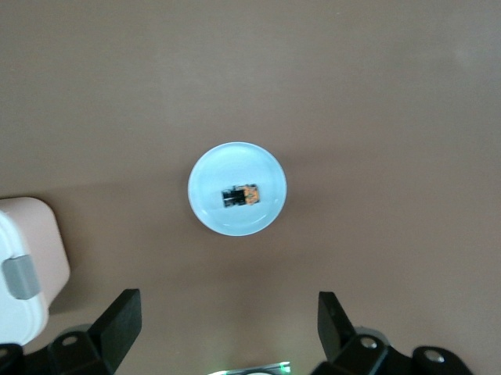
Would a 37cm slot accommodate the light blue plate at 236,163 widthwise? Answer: yep
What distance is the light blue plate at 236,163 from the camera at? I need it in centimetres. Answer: 57.8cm
